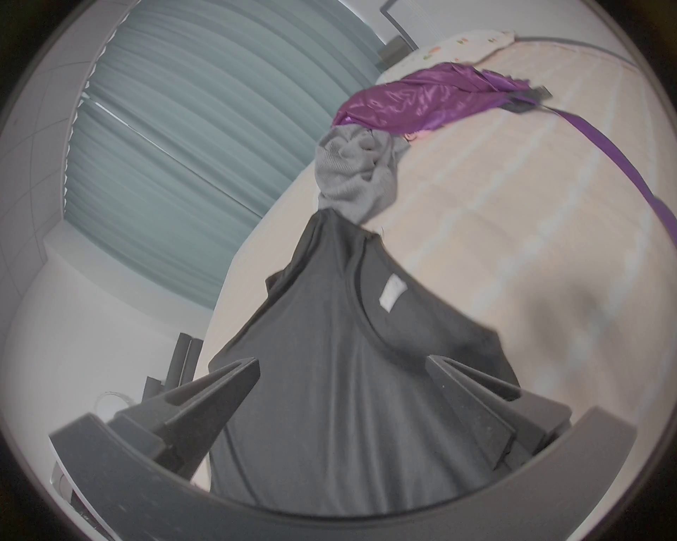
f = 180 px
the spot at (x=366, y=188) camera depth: 9 inches.
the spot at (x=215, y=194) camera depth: 52 inches.
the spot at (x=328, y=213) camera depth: 12 inches.
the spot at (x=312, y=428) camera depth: 6 inches.
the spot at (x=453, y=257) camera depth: 6 inches.
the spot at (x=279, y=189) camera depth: 55 inches.
